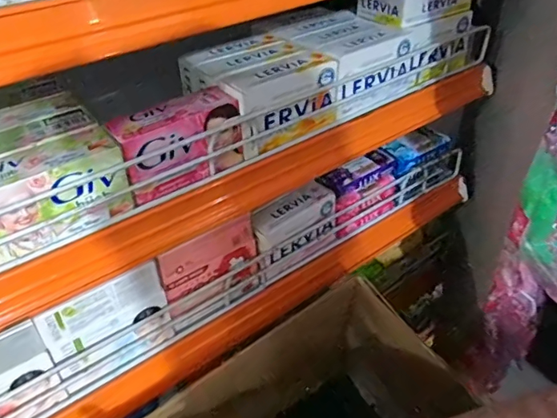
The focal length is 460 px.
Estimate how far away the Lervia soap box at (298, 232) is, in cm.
46.6
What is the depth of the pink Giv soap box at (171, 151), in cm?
34.3
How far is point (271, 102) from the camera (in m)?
0.365
